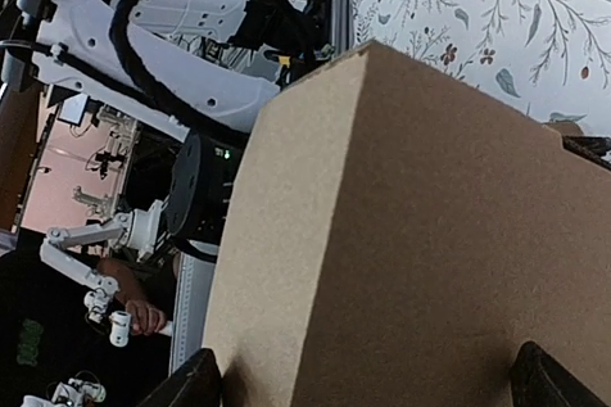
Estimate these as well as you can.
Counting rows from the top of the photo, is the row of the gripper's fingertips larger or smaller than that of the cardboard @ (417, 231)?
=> larger
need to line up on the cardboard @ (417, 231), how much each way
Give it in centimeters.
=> right by 1.0 cm / up by 3.8 cm
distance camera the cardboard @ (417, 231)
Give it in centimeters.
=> approx. 8.2 cm
